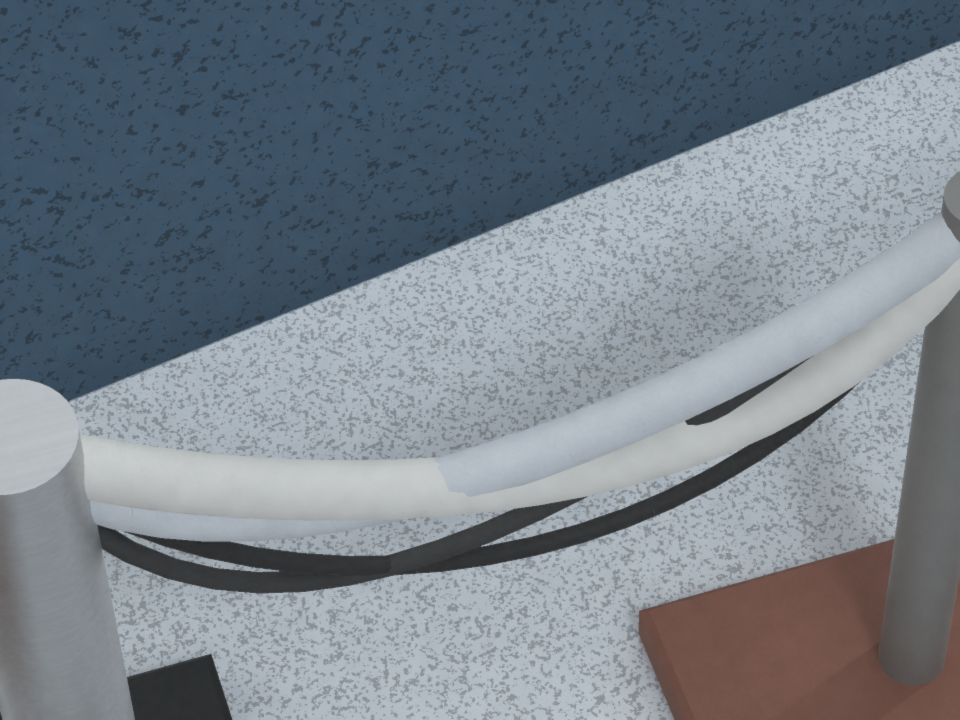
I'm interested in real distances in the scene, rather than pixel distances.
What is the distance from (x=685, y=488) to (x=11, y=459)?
170mm

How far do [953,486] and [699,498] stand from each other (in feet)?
0.443

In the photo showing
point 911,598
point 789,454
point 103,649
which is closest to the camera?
point 103,649

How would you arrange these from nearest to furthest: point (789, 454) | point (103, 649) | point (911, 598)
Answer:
point (103, 649), point (911, 598), point (789, 454)

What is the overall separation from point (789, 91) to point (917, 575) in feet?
1.597

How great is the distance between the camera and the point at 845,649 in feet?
2.803

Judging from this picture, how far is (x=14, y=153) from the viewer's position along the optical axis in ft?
3.572

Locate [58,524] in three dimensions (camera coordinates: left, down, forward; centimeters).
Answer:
(8.6, 3.4, 67.2)

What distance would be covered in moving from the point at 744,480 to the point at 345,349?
0.395ft

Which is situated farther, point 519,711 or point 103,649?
point 519,711

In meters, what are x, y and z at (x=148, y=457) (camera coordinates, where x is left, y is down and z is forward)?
(0.069, 0.020, 0.686)

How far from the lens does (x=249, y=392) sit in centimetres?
92.8

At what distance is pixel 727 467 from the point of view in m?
0.756

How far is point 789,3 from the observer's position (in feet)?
4.032

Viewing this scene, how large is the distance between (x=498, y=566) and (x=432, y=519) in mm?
24

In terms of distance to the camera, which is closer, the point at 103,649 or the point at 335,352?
the point at 103,649

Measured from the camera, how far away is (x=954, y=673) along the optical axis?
0.849 metres

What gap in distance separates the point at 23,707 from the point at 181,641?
0.156 meters

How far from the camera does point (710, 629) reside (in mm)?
859

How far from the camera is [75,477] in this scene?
668mm

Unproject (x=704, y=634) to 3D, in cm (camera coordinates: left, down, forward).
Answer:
(-5.8, 7.1, 85.8)

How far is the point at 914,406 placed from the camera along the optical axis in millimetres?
767

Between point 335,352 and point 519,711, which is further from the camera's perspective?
point 335,352
